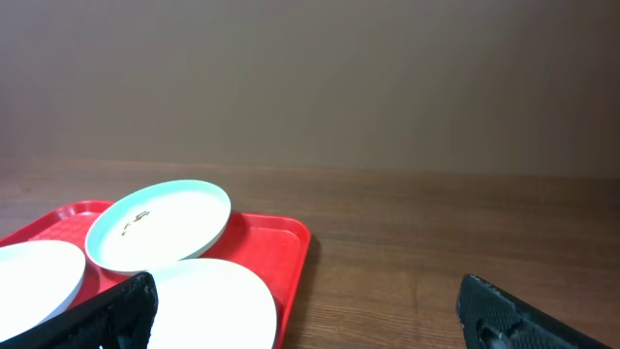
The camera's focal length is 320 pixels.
What's the depth to the surface at (x=129, y=219) in mm? 447
Tell me which of the back plate at (x=159, y=225) and the surface at (x=350, y=66) is more distant from the lens. surface at (x=350, y=66)
How far away does the surface at (x=77, y=181) sit from the point where this was shot in mm? 611
Quick one: the surface at (x=331, y=215) nearer the lens than the surface at (x=354, y=313)? (Y/N) N
